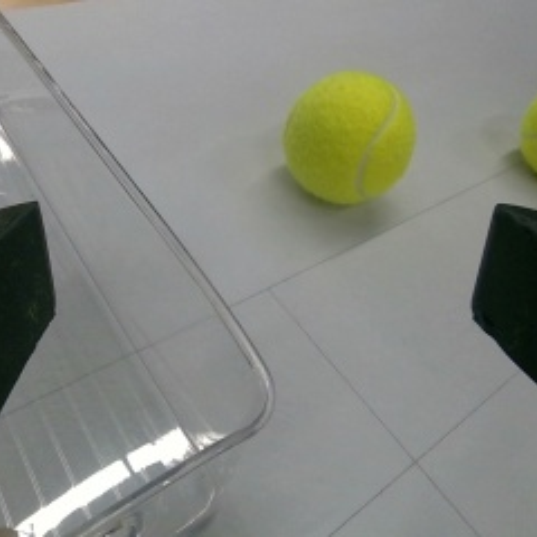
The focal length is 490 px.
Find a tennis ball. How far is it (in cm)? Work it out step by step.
Location: (350, 135)
Opposite edges: (328, 201), (371, 73)
Apparent size = sqrt((371 - 328)^2 + (201 - 73)^2) = 135 px
True size ≈ 6.3 cm
Depth = focal length * true size / apparent size = 490 * 6.3 / 135 = 22.9 cm
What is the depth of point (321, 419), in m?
0.183
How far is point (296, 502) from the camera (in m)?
0.162
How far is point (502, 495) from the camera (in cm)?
17.6
